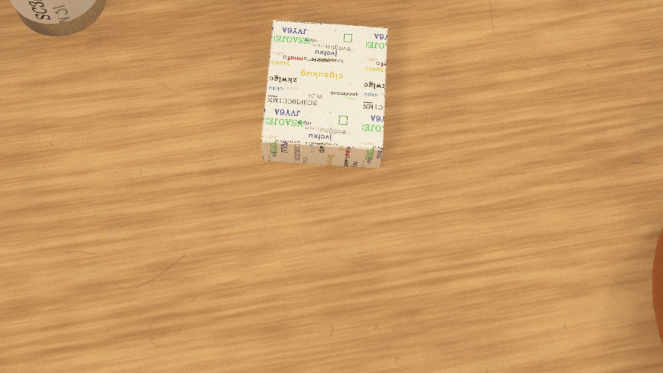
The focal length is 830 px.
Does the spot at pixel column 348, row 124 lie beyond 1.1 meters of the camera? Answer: No.
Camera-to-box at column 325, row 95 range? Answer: Approximately 0.508 meters.
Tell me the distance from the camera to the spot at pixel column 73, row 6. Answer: Approximately 0.528 meters.
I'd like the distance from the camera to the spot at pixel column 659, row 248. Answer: Approximately 0.482 meters.
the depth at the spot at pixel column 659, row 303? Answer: Approximately 0.470 meters.
